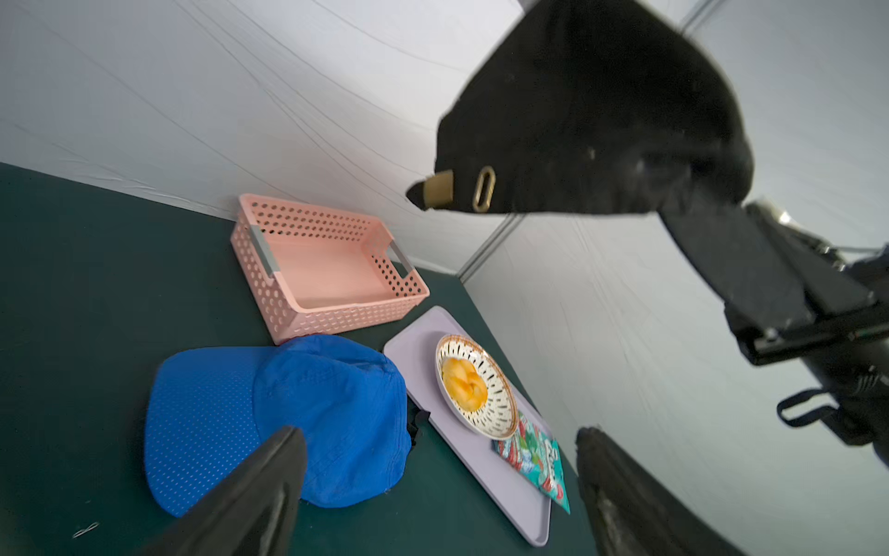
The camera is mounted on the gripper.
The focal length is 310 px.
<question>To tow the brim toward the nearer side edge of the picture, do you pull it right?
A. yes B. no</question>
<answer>B.</answer>
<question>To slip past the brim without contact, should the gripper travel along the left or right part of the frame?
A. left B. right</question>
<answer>B.</answer>
